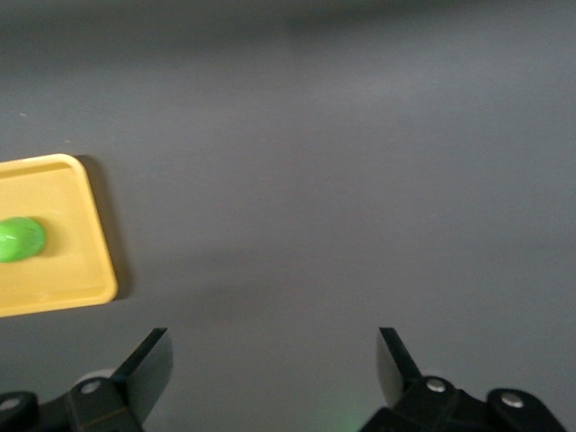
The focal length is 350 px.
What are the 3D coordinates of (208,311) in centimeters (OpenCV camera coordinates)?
(-14.9, 17.2, 63.4)

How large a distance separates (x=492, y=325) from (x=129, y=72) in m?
0.76

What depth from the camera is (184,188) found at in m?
0.59

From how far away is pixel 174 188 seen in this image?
58.7cm

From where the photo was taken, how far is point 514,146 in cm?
55.2

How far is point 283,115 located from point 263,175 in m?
0.10

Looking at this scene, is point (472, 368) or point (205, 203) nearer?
point (205, 203)

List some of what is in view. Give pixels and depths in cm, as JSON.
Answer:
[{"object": "apple", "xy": [20, 238], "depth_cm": 55.6}]

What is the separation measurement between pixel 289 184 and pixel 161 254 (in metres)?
0.26

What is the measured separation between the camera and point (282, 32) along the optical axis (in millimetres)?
529

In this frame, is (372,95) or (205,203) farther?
(205,203)

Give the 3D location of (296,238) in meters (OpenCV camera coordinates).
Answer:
(0.011, 0.037, 0.598)

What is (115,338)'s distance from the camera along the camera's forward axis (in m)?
0.65

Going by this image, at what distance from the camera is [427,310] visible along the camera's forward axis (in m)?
0.62

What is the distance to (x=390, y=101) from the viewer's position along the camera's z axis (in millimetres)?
545

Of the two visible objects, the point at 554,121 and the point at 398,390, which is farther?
the point at 554,121

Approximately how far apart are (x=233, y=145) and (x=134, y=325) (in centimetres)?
38.2

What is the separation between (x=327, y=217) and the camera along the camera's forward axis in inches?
23.14
